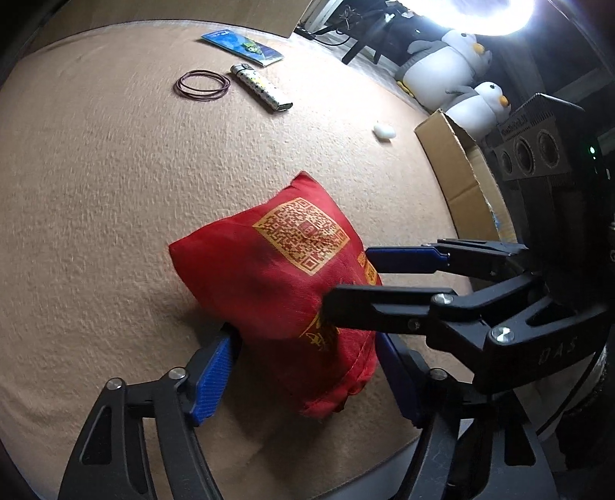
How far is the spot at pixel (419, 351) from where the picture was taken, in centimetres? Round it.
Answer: I'd estimate 19 cm.
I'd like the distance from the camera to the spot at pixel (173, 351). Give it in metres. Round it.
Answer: 0.10 m, roughly.
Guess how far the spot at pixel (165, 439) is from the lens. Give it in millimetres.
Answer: 42 mm, roughly.
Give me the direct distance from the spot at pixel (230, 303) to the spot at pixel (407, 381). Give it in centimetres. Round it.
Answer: Straight line: 8 cm.
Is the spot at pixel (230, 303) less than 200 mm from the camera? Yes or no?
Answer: Yes.
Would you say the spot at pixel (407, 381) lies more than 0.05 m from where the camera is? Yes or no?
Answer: Yes.
